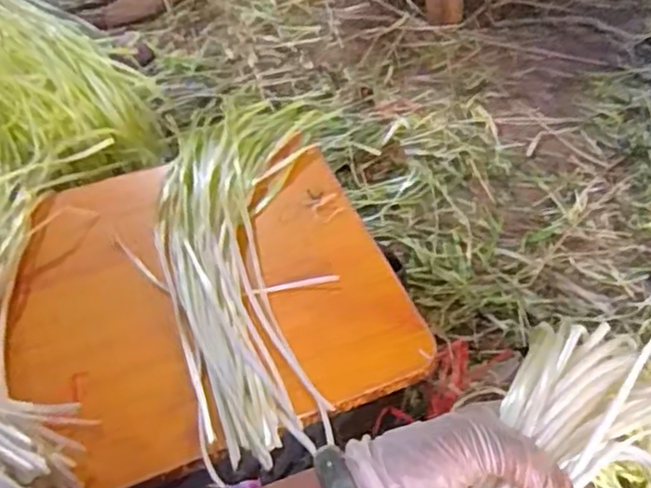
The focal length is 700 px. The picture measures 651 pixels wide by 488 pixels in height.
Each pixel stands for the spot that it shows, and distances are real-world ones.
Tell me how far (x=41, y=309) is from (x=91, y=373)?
0.106m

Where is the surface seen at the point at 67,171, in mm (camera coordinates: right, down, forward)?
(-296, -79, 918)

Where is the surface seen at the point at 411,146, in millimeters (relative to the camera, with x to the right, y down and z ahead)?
(171, -179, 1344)

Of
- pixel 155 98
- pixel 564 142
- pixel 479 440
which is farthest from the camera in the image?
pixel 564 142

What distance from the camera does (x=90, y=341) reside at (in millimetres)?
706

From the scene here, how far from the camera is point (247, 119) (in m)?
0.912

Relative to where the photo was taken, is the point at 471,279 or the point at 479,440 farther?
the point at 471,279

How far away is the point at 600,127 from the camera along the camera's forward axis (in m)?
1.348

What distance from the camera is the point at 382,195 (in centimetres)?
126.9

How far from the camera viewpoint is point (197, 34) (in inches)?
66.60

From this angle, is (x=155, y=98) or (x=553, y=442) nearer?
(x=553, y=442)

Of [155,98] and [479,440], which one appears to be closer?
[479,440]

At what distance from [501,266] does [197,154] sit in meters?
0.516

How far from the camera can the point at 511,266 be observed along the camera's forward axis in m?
1.115

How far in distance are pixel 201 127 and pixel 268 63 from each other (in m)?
0.768

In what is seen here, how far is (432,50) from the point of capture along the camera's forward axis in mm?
1593

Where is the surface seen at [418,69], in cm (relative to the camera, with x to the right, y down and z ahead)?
(21.1, -37.0, 155.4)

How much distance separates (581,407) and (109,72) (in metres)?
0.871

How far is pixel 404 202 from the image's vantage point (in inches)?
49.23

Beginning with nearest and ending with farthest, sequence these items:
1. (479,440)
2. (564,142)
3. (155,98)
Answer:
(479,440) < (155,98) < (564,142)

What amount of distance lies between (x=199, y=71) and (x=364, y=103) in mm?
371

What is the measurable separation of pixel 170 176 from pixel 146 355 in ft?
0.807

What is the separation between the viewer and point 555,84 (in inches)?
57.88
